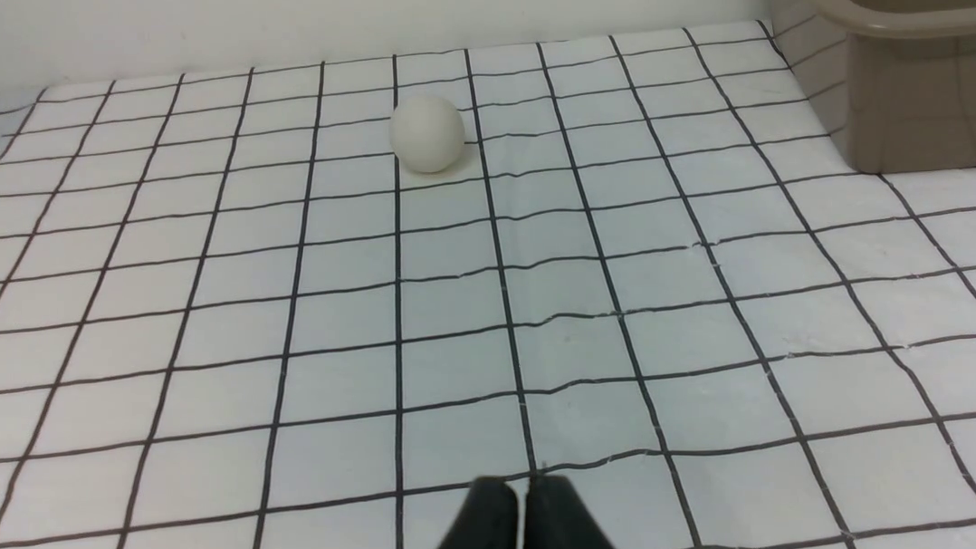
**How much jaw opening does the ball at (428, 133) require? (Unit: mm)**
~40 mm

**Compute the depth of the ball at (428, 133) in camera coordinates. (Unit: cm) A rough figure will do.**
~42 cm

